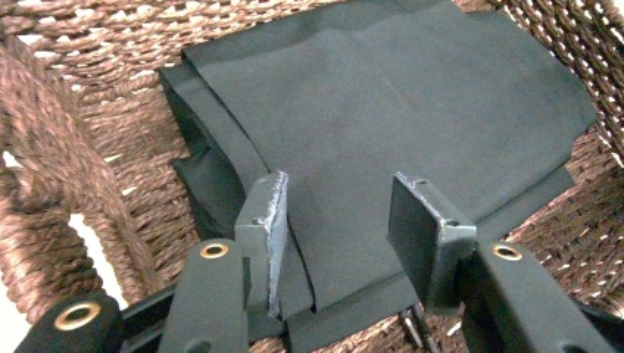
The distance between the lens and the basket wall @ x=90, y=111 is 196 mm.
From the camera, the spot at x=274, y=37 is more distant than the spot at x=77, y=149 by 57 mm.
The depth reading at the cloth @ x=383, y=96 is 193 mm.
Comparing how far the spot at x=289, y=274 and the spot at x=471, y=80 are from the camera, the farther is the spot at x=471, y=80.
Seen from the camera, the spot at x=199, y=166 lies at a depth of 168 mm.
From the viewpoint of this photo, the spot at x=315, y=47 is 193 mm away.
